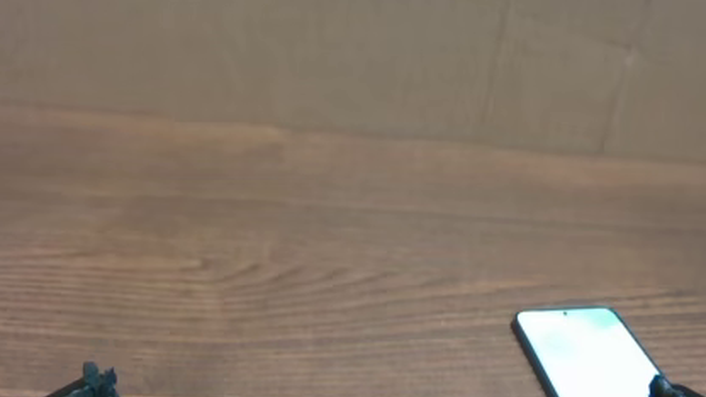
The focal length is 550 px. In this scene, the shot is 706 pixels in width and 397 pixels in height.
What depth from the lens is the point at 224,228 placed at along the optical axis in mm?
436

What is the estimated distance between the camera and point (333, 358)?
0.325 m

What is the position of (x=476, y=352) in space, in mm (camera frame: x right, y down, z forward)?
(77, 96, 337)

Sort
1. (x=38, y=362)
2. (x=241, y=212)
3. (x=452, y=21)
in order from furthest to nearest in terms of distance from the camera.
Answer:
(x=452, y=21)
(x=241, y=212)
(x=38, y=362)

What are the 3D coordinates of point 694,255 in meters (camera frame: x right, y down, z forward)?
(0.294, 0.049, 0.452)

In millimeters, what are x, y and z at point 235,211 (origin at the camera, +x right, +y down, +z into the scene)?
(-96, 11, 460)

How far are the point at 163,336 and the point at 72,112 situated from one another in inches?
14.72

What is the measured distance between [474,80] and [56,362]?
465mm

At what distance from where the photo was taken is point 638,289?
40.5 centimetres

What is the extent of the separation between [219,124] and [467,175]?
0.894 ft

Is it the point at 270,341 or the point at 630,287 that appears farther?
the point at 630,287

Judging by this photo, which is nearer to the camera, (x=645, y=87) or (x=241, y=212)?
(x=241, y=212)

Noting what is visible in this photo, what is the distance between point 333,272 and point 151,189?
187 mm

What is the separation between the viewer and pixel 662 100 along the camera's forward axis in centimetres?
60.0

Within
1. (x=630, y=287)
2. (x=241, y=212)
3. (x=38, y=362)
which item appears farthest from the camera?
(x=241, y=212)

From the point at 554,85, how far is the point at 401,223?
26.7 cm

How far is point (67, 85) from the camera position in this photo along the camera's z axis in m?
0.607

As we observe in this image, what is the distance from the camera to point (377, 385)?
30.9cm

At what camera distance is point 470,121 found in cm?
61.7

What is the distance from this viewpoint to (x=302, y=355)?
1.067 feet

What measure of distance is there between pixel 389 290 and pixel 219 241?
134 millimetres

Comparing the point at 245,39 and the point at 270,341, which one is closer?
the point at 270,341

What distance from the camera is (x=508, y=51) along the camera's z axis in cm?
58.0
